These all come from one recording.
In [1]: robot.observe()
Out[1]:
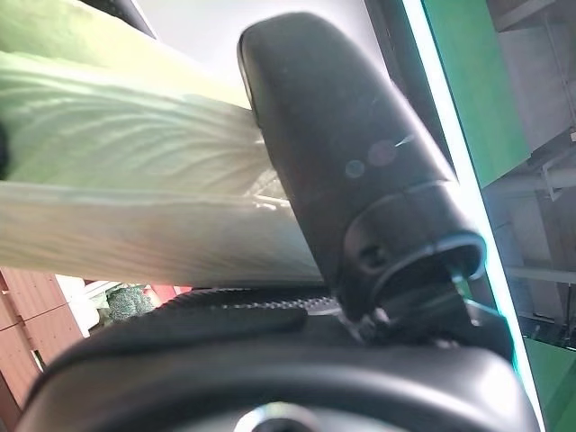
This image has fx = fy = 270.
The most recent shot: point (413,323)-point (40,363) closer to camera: Point (413,323)
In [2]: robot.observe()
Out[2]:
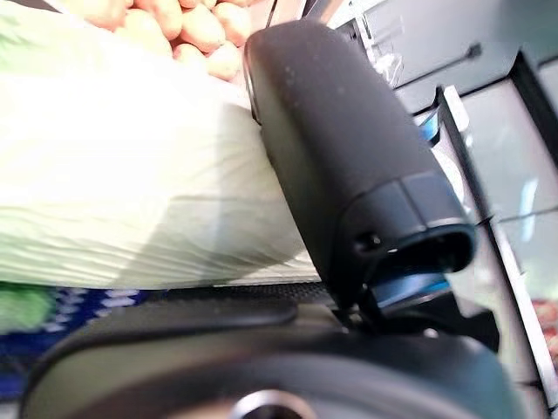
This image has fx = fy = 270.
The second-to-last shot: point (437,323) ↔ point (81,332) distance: 0.37m
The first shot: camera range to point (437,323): 0.05m
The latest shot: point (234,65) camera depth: 0.40m
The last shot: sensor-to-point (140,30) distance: 0.28m
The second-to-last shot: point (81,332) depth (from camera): 0.30m
